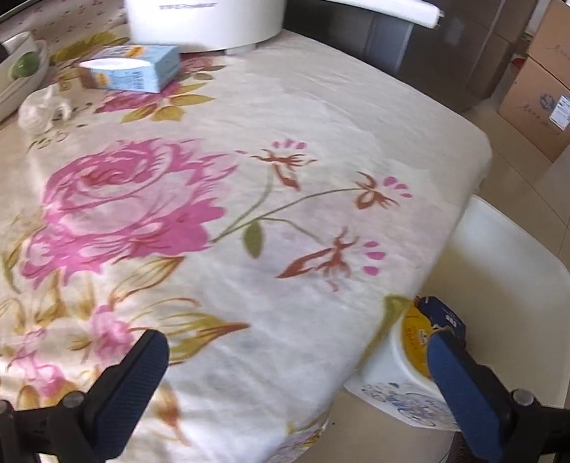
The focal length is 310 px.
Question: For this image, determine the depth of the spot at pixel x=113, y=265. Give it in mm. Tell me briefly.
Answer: Measured from the camera, the spot at pixel x=113, y=265 is 166 mm away.

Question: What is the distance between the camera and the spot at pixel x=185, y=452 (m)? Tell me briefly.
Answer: In camera coordinates, the spot at pixel x=185, y=452 has a depth of 0.117 m.

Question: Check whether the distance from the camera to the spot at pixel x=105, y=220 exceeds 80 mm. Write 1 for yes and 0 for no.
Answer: 1

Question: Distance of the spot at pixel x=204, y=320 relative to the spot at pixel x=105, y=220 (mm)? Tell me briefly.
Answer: Going straight from the spot at pixel x=105, y=220 to the spot at pixel x=204, y=320 covers 101 mm.

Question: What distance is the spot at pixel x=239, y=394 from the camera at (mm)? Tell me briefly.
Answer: The estimated depth of the spot at pixel x=239, y=394 from the camera is 132 mm.

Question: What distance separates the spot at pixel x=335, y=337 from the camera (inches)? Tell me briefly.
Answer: The depth of the spot at pixel x=335, y=337 is 6.0 in.

